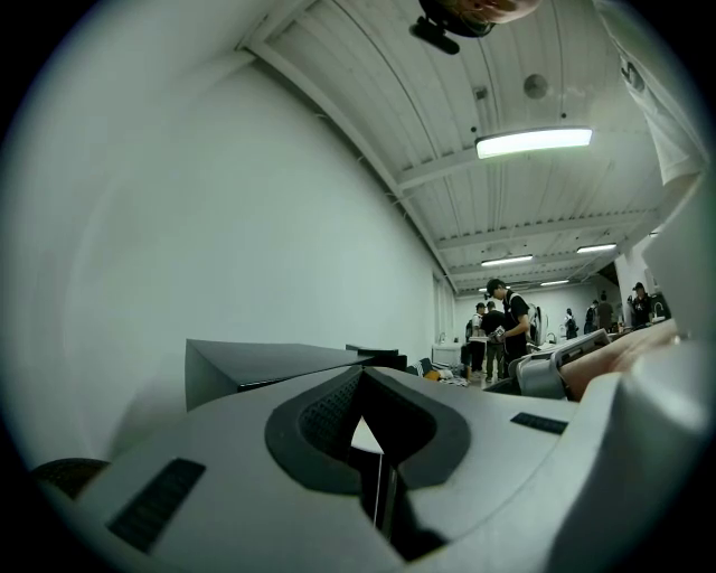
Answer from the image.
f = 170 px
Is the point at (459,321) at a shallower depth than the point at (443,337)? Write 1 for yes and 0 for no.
0
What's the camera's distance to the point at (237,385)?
approximately 0.127 m
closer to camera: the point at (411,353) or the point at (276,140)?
the point at (276,140)
